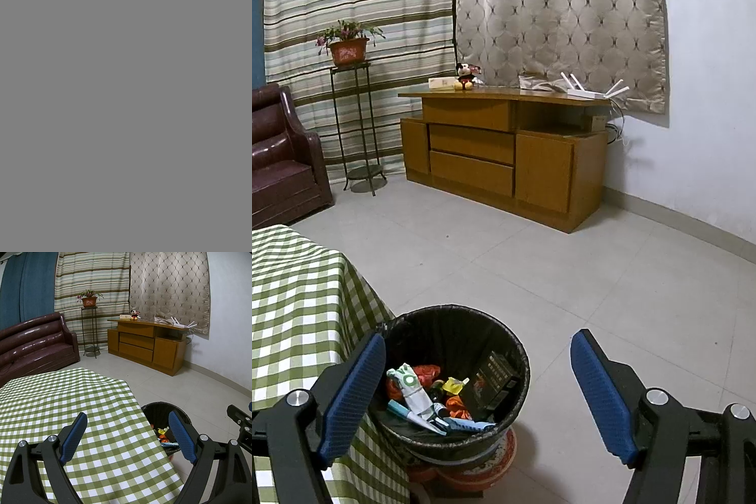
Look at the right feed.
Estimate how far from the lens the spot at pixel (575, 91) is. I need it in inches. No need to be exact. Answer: The depth is 59 inches.
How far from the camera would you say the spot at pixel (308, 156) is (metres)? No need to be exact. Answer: The depth is 1.62 metres.
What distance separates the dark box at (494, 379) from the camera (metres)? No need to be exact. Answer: It's roughly 0.37 metres from the lens.
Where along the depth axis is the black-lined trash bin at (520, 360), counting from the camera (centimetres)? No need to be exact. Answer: I'd say 38 centimetres.
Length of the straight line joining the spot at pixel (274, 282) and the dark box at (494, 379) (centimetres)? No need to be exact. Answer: Approximately 31 centimetres.
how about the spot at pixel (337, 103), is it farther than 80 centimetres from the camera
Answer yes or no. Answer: yes
